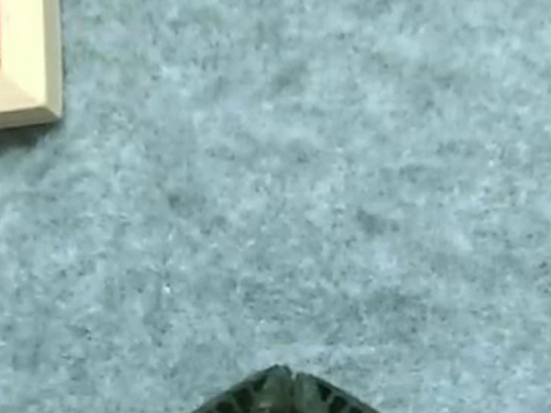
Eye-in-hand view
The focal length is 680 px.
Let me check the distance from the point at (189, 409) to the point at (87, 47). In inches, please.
3.2 in
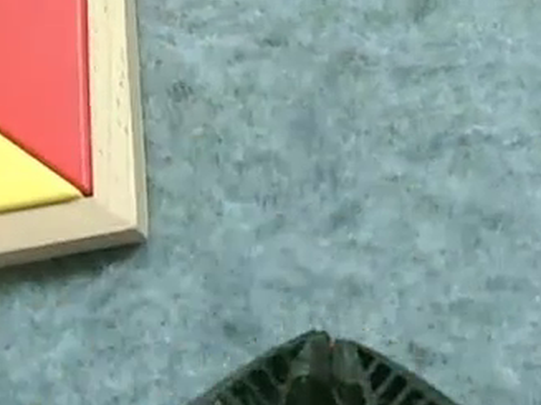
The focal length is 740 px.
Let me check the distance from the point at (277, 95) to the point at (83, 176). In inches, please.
1.9 in
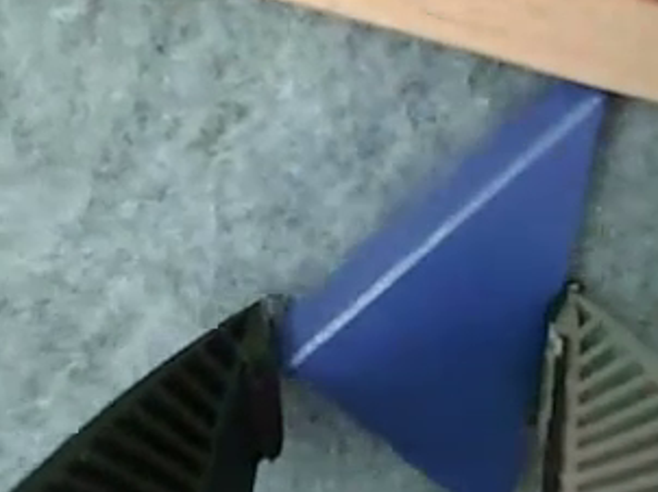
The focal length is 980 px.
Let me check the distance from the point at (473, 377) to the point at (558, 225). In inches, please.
0.9 in
